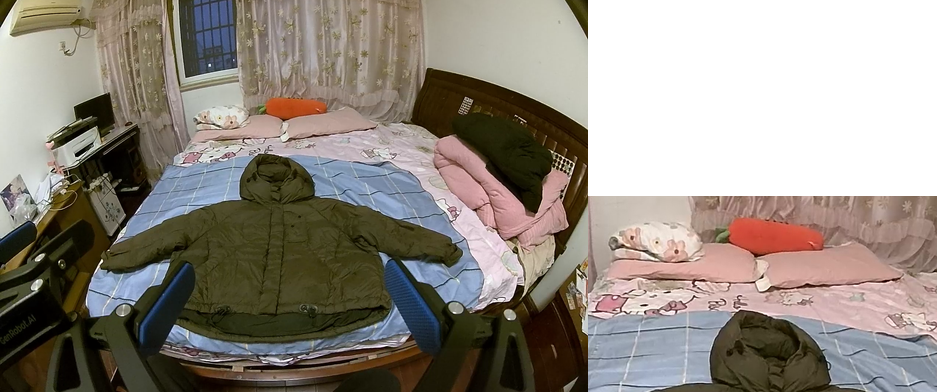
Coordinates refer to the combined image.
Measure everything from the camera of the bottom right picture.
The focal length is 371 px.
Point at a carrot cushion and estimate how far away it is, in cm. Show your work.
Location: (773, 236)
Endpoints: (716, 232), (823, 246)
Apparent size = √((823 - 716)² + (246 - 232)²) = 108 px
Actual size ≈ 56.0 cm
Depth = focal length × actual size / apparent size = 371 × 56.0 / 108 = 192.4 cm
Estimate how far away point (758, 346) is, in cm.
100.6
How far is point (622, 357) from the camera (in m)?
1.057
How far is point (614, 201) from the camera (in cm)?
186.3
